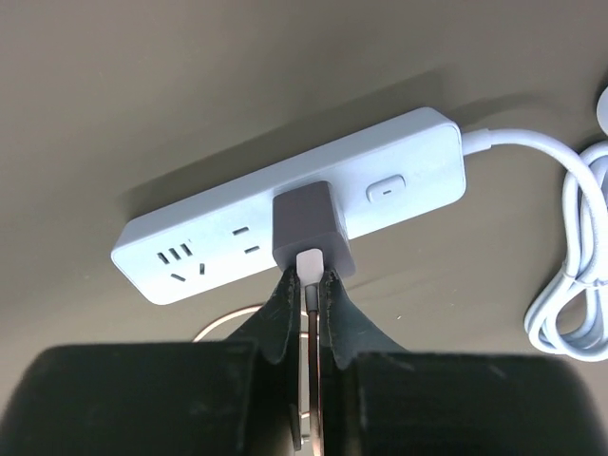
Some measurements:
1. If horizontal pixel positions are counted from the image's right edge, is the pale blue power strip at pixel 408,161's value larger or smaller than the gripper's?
Smaller
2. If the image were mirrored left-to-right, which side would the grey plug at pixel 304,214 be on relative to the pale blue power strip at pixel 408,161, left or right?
Right
